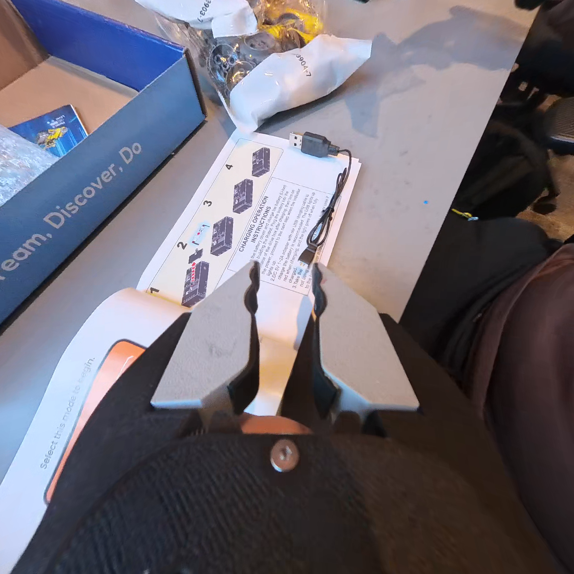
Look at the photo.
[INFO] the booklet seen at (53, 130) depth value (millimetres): 240
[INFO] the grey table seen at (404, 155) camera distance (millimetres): 240
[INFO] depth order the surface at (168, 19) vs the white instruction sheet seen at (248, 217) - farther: surface at (168, 19)
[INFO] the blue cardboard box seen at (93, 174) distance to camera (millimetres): 180
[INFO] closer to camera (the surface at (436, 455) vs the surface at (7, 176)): surface at (436, 455)
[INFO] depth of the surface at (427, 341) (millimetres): 256
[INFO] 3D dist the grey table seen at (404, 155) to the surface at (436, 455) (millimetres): 265
